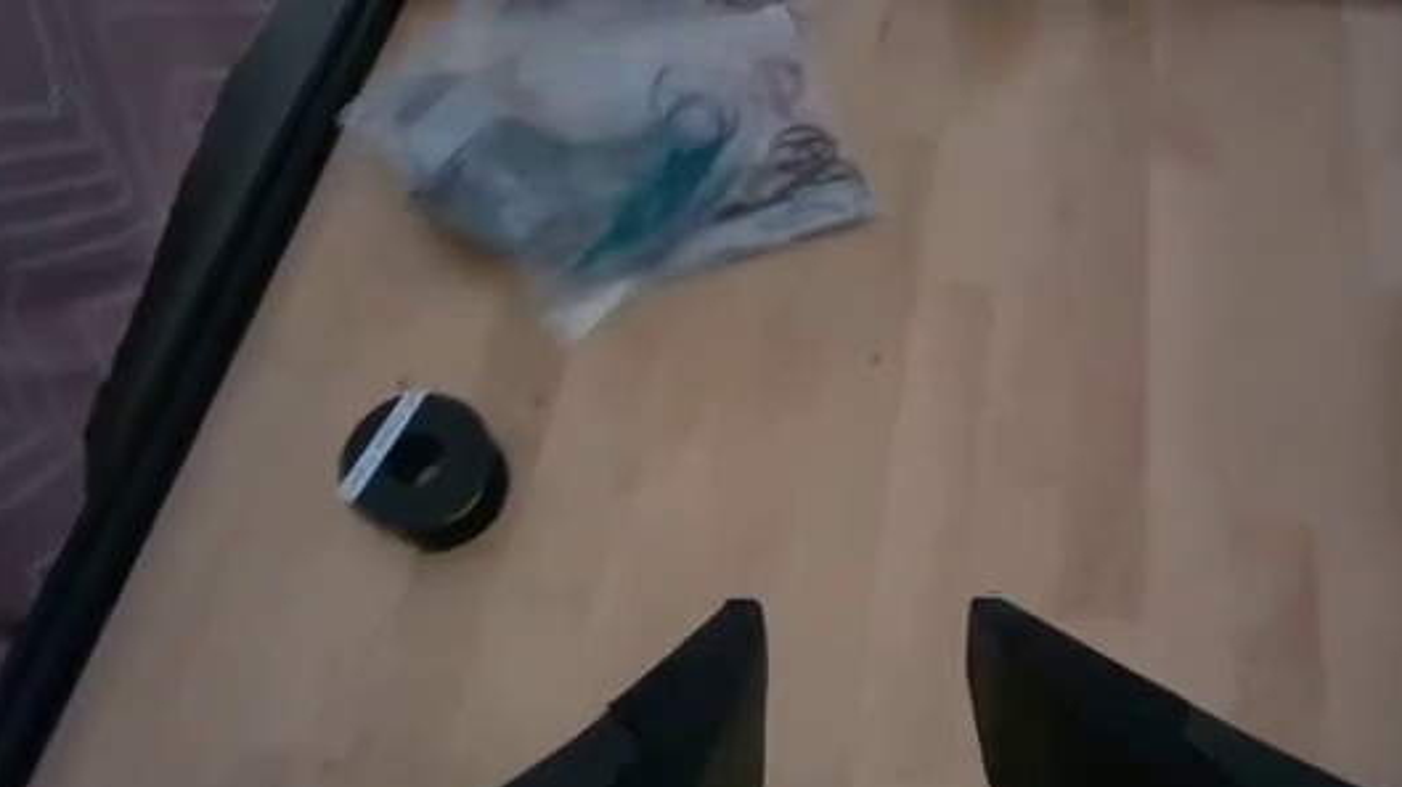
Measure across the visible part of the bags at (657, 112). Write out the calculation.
Actual size ~ 23.4 cm
Endpoints: (427, 206), (798, 55)
Apparent size = sqrt((798 - 427)**2 + (206 - 55)**2) = 401 px
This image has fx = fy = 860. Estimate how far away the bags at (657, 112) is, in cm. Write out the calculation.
Distance from the camera = focal length * actual size / apparent size = 860 * 23.4 / 401 = 50.2 cm
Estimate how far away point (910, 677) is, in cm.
39.2
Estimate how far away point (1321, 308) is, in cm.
47.7
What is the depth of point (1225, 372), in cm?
45.8
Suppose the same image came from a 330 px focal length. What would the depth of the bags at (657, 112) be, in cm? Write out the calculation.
Distance from the camera = focal length * actual size / apparent size = 330 * 23.4 / 401 = 19.3 cm
